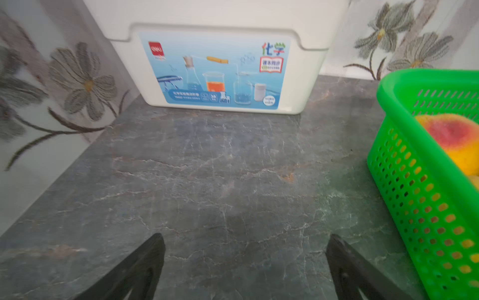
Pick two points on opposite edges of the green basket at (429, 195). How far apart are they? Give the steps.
Real span ≈ 19.7 cm
Opposite edges: (423, 69), (423, 283)
Span in the image = 283 - 69 = 214 px
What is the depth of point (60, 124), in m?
0.24
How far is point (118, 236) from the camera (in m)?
0.16
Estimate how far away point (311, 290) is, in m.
0.14
